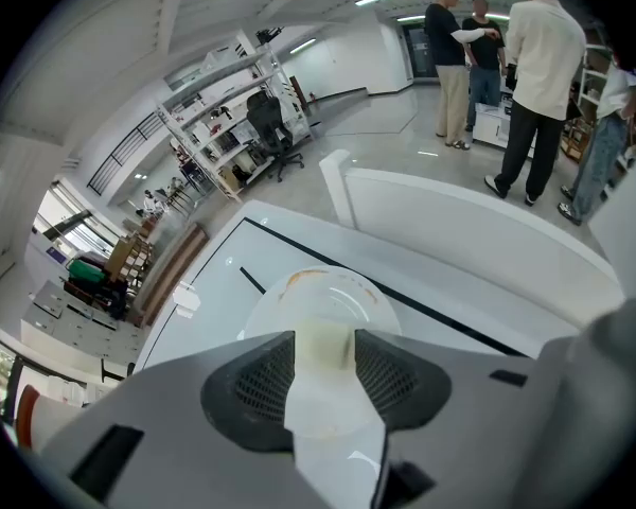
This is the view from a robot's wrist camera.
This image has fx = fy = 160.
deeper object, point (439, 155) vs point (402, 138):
Point (402, 138).
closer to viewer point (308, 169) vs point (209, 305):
Point (209, 305).
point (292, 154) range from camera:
2.68 m.
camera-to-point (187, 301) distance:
0.24 m.
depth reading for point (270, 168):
2.63 m.
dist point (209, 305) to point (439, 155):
2.29 m.
